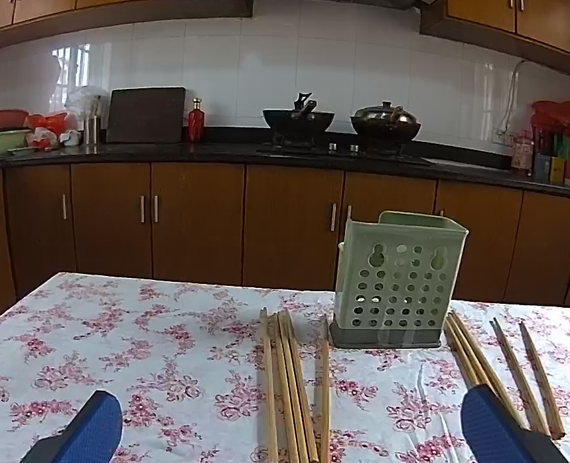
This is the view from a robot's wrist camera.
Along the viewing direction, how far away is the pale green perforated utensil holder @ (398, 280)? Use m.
About 0.41 meters.

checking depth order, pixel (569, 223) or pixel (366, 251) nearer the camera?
Pixel (366, 251).

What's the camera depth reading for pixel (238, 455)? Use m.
About 0.26 meters.

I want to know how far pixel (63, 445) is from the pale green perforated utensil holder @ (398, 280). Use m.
About 0.38 meters.

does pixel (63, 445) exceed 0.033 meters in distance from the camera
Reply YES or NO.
YES.

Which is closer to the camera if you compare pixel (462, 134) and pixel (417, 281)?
Pixel (417, 281).

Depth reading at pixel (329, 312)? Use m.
About 0.51 meters.

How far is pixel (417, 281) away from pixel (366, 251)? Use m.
About 0.07 meters.

